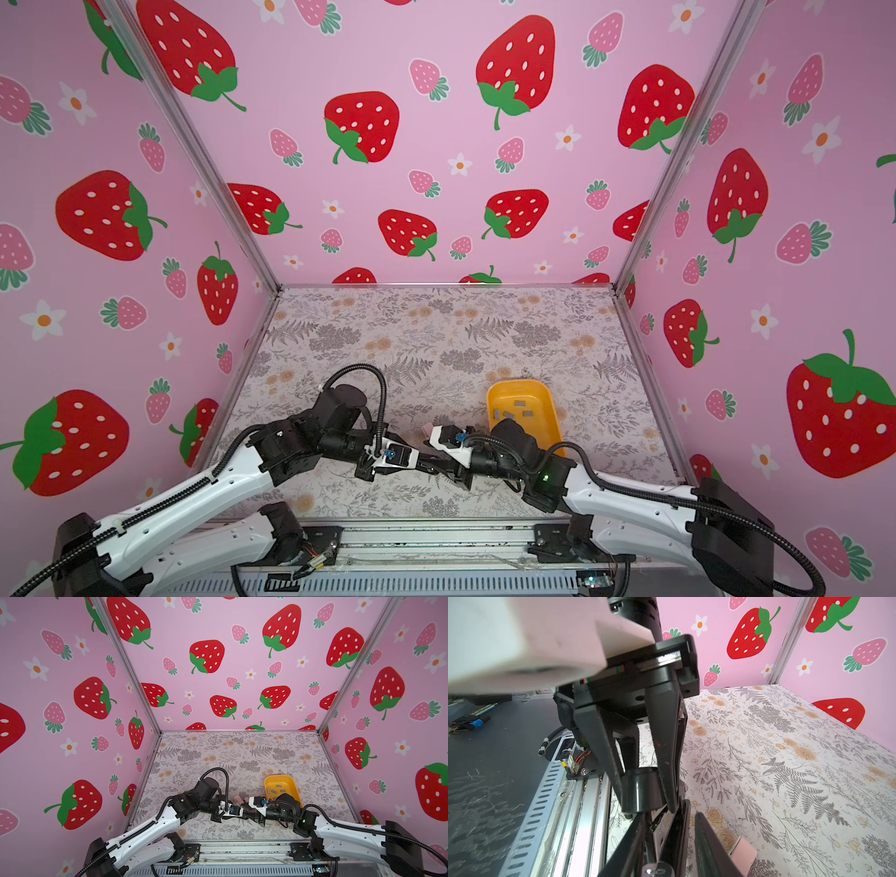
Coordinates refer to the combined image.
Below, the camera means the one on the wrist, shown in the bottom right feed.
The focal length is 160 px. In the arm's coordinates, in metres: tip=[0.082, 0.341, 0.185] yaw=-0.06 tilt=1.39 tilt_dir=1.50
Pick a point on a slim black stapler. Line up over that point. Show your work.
Slim black stapler: pixel (639, 790)
Going straight down, the gripper lands at: (666, 837)
Error right in the picture ≈ -0.017 m
Error up in the picture ≈ 0.012 m
Picture right, in the arm's axes = (cos(yaw), sin(yaw)) = (cos(-0.06), sin(-0.06)) = (0.998, -0.060)
Picture up, in the arm's axes = (-sin(yaw), cos(yaw)) = (0.060, 0.998)
Move = error right * picture right + error up * picture up = -0.017 * (0.998, -0.060) + 0.012 * (0.060, 0.998) = (-0.016, 0.013) m
Goal = tip + move = (0.082, 0.341) + (-0.016, 0.013) = (0.066, 0.354) m
Length of the move = sqrt((-0.016)^2 + 0.013^2) = 0.021 m
Lined up to begin with (within 0.02 m)? 0.021 >= 0.02, so no
